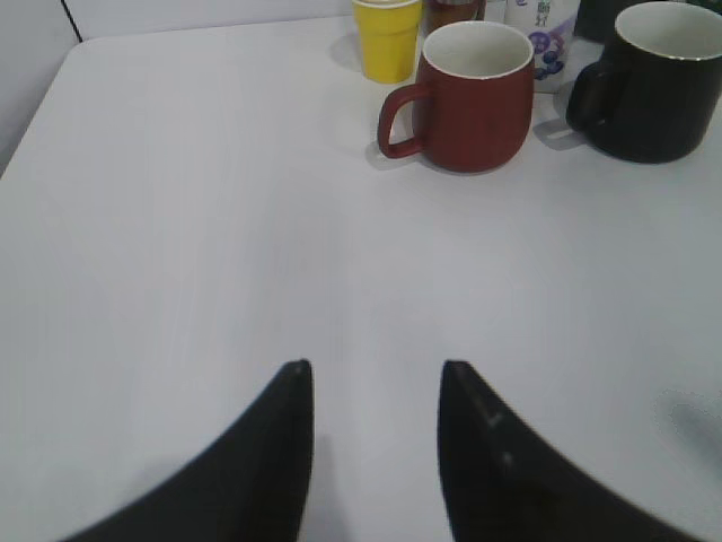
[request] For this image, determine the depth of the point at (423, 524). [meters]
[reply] 0.259 meters
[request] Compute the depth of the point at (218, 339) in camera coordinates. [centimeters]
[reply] 33.3 centimeters
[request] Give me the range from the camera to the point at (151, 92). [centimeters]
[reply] 52.5 centimeters
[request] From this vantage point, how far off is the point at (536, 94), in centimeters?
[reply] 48.8 centimeters
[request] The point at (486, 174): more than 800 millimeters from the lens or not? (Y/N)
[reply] N
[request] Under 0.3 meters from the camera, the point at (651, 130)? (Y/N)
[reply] N
